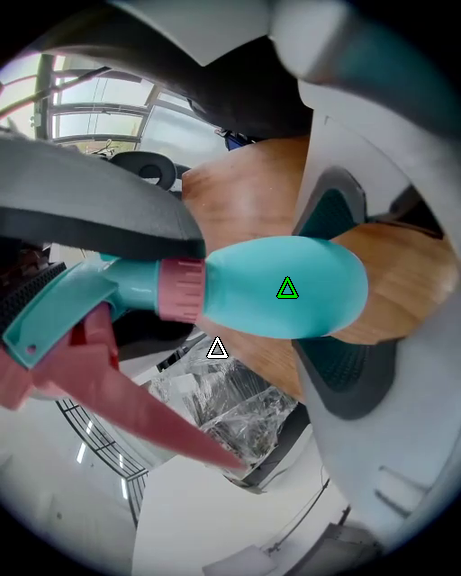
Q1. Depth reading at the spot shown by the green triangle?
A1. 57 mm

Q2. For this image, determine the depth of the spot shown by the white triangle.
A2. 701 mm

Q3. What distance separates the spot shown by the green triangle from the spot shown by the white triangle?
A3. 724 mm

